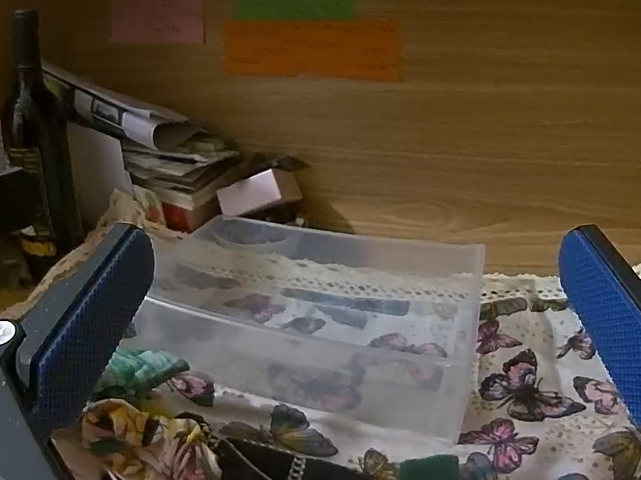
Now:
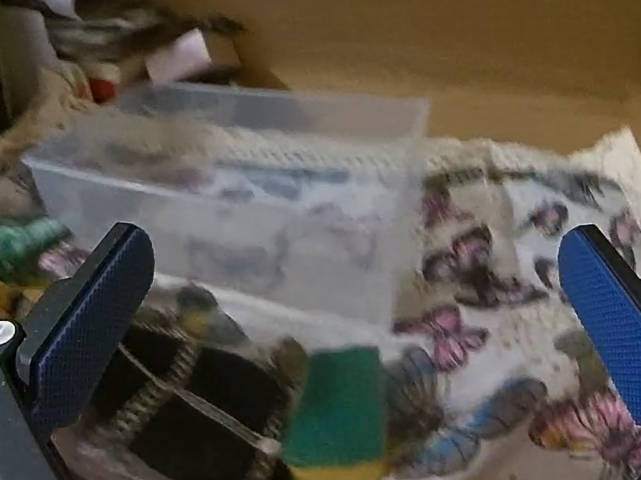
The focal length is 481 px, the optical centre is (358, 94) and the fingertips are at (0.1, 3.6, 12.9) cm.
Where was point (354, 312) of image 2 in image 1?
[424, 427]
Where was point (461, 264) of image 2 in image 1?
[511, 384]
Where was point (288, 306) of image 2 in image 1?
[366, 423]
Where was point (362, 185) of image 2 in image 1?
[420, 315]
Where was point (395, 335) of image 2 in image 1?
[461, 445]
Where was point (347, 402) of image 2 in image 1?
out of view
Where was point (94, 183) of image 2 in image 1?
[174, 309]
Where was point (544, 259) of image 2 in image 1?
[582, 377]
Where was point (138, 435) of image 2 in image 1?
out of view
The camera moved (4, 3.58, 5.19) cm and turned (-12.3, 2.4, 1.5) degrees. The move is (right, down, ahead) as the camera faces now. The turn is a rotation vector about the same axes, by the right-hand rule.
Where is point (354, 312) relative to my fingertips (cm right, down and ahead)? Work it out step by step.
Same point in image 1: (424, 427)
Lens distortion: too large to triangulate
Depth ≈ 24.8 cm
Right of the camera ≈ -0.2 cm
Down from the camera ≈ 12.1 cm
From the fingertips = (right, down, depth) - fingertips = (-0.2, 12.1, 24.8) - (0.1, 3.6, 12.9) = (-0.3, 8.5, 11.9) cm
Between the fingers? no
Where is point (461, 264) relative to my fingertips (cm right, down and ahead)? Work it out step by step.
Same point in image 1: (511, 384)
Lens distortion: too large to triangulate
Depth ≈ 29.8 cm
Right of the camera ≈ 6.8 cm
Down from the camera ≈ 11.2 cm
From the fingertips = (right, down, depth) - fingertips = (6.8, 11.2, 29.8) - (0.1, 3.6, 12.9) = (6.7, 7.6, 16.9) cm
Between the fingers? no
